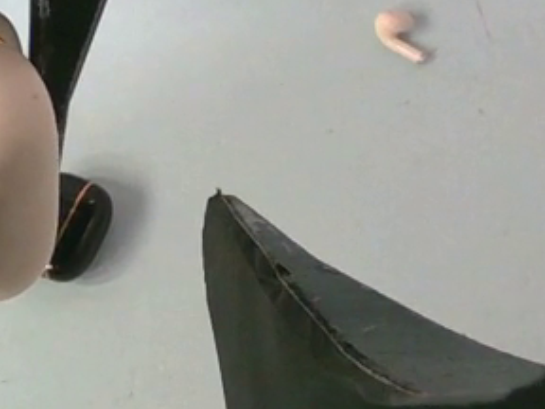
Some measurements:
**Question:** Estimate the distance from the camera to pixel (530, 169).
**Answer:** 40.3 centimetres

**Question:** distance from camera to pixel (330, 326)?
**Answer:** 9.1 centimetres

**Question:** What's the depth of pixel (362, 254) in this frame?
**Answer:** 39.7 centimetres

**Question:** distance pixel (173, 36) and pixel (120, 52)
**Answer:** 3.1 centimetres

